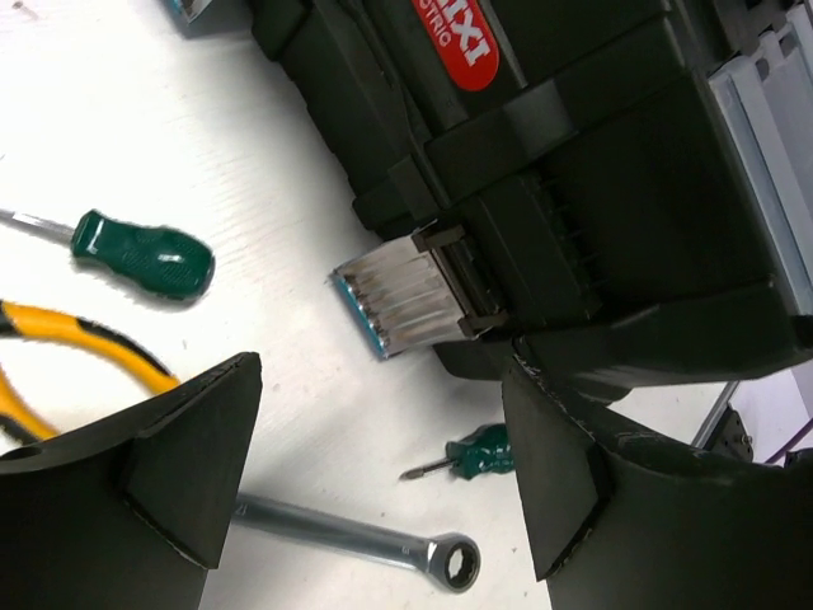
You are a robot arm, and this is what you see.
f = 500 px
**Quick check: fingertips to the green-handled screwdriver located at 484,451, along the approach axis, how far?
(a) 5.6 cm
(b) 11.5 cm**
(a)

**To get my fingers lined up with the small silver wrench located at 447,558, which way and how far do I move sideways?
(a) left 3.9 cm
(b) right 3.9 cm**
(b)

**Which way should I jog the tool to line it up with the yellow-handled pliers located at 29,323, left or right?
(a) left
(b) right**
(a)

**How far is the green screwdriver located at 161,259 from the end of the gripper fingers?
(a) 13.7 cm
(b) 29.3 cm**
(a)

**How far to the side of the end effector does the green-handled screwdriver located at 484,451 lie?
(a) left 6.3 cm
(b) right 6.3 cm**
(b)

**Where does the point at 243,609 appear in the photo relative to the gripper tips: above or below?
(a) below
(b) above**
(a)

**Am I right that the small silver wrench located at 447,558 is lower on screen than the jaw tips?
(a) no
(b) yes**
(b)

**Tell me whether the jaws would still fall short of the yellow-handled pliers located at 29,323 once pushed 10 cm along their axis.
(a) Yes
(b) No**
(b)

